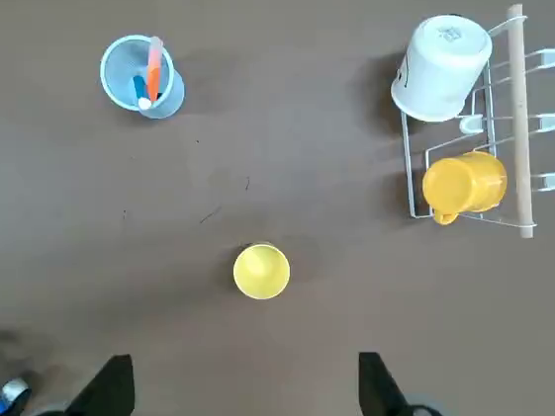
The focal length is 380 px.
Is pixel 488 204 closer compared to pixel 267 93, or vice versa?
pixel 488 204

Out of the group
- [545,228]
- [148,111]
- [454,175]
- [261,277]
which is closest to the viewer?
[454,175]

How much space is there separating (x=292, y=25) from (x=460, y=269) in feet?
1.48

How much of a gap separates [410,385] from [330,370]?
135 mm

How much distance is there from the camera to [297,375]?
614 mm

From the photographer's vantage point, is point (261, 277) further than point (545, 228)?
No

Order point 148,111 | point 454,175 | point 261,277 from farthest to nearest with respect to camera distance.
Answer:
point 261,277
point 148,111
point 454,175

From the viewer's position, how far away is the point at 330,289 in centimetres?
60.2

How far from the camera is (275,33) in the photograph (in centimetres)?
56.0

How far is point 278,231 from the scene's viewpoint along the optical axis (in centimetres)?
59.0

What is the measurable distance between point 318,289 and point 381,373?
0.49 meters

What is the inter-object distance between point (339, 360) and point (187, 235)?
1.037 ft

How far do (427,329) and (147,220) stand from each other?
47.5cm

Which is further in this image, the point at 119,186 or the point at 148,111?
the point at 119,186

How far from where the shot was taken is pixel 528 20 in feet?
1.87

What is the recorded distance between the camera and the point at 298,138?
1.893 ft

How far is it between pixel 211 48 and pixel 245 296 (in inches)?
14.80

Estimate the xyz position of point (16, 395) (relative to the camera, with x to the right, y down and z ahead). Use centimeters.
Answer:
(-40.3, 29.0, 56.9)

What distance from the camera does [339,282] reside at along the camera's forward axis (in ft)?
1.97

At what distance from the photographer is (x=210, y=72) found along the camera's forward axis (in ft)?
1.85

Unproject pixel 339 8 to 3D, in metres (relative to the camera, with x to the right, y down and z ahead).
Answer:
(0.089, -0.288, 0.560)

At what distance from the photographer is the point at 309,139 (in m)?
0.58

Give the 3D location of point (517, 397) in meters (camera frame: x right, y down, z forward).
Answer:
(0.399, 0.316, 0.629)
